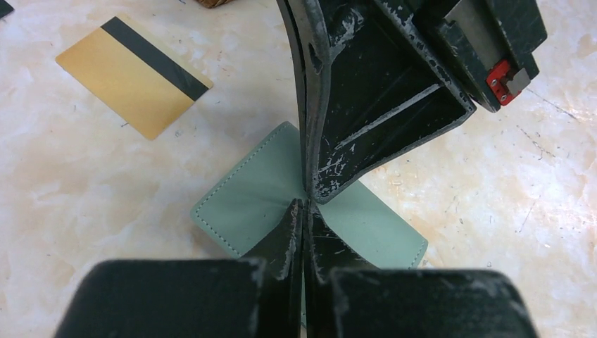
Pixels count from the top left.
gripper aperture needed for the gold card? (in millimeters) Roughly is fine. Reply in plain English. The real-world width of the gold card is close to 54 millimeters.
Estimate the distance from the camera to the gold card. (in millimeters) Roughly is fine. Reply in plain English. The gold card lies at roughly 193 millimeters from the camera.
